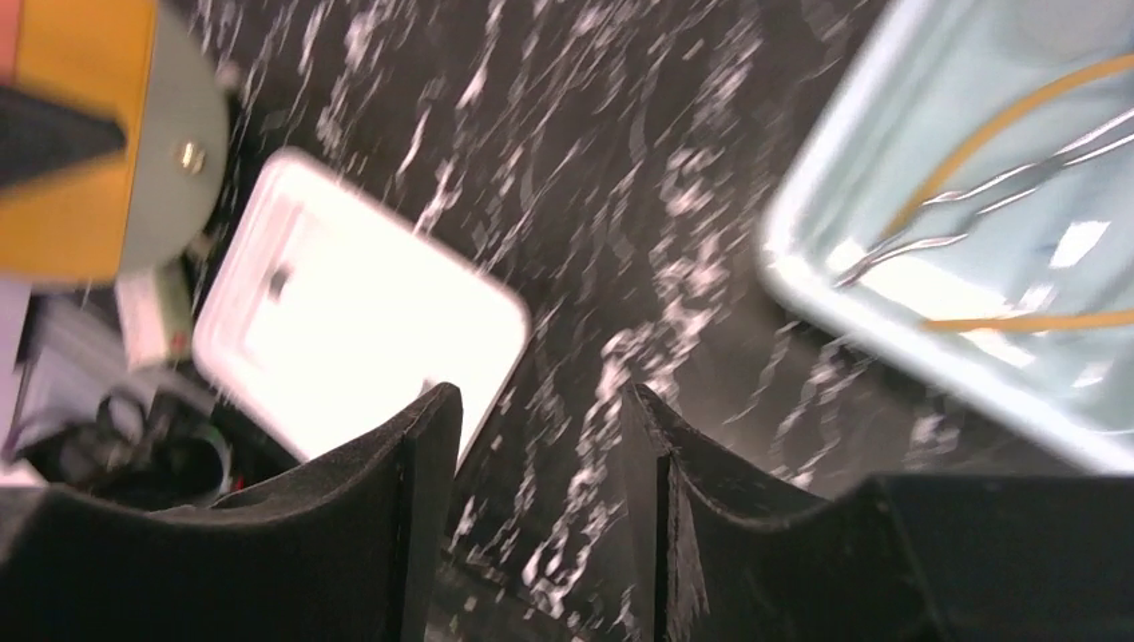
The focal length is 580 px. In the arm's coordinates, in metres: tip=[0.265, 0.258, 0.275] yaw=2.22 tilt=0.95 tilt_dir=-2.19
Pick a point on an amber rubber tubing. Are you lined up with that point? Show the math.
Amber rubber tubing: pixel (1103, 320)
Spot straight below the gripper: (701, 358)
Error right in the picture ≈ 0.216 m
Error up in the picture ≈ 0.022 m
Picture right, in the arm's axes = (cos(yaw), sin(yaw)) = (cos(2.22), sin(2.22)) = (-0.605, 0.797)
Picture up, in the arm's axes = (-sin(yaw), cos(yaw)) = (-0.797, -0.605)
Move = error right × picture right + error up × picture up = 0.216 × (-0.605, 0.797) + 0.022 × (-0.797, -0.605) = (-0.148, 0.159) m
Goal = tip + move = (0.265, 0.258) + (-0.148, 0.159) = (0.117, 0.417) m
Length of the move = √((-0.148)² + 0.159²) = 0.217 m
Lined up (within 0.02 m)? 0.217 ≥ 0.02, so no
